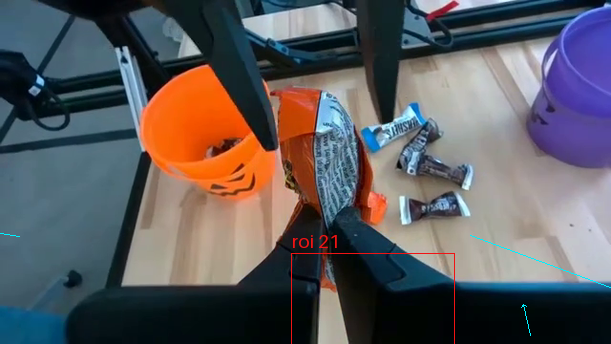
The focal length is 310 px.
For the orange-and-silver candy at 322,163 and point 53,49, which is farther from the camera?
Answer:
point 53,49
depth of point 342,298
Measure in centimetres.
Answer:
8.6 cm
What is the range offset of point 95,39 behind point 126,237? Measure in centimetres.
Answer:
183.9 cm
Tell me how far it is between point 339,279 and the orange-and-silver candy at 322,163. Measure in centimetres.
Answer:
3.4 cm
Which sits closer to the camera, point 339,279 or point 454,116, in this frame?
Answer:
point 339,279
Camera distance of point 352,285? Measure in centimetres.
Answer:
7.5 cm
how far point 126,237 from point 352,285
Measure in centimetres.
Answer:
41.6 cm
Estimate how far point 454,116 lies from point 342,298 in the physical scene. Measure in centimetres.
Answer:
40.1 cm
